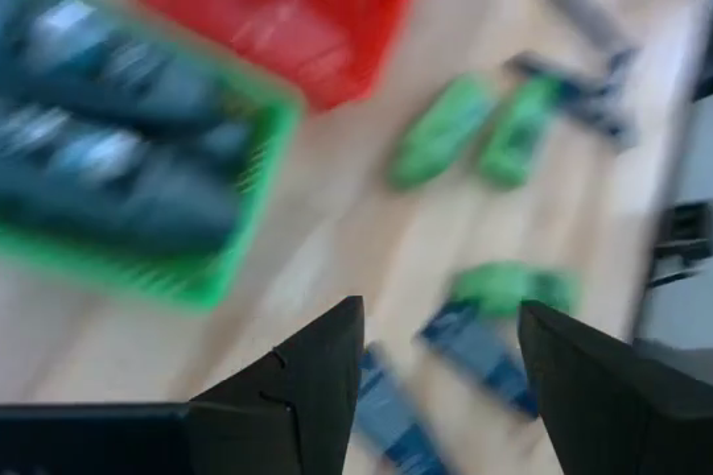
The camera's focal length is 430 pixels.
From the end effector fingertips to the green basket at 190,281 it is 14 cm.
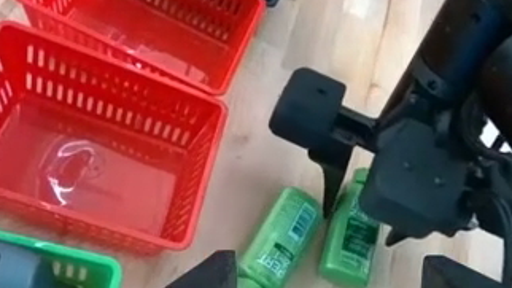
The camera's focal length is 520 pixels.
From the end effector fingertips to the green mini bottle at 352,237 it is 27 cm.
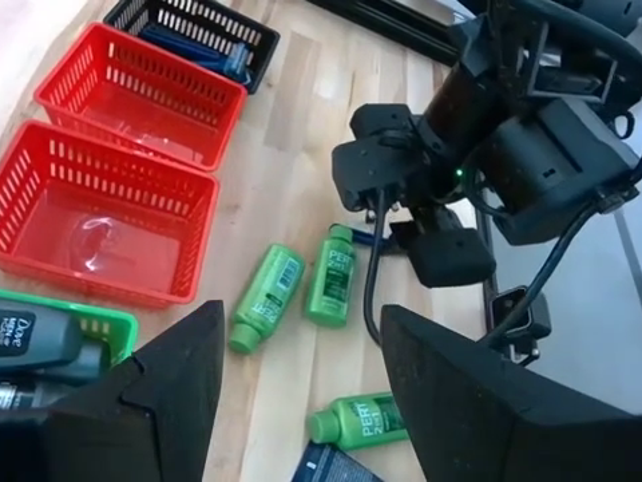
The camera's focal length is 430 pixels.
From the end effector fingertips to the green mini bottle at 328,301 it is 26 cm.
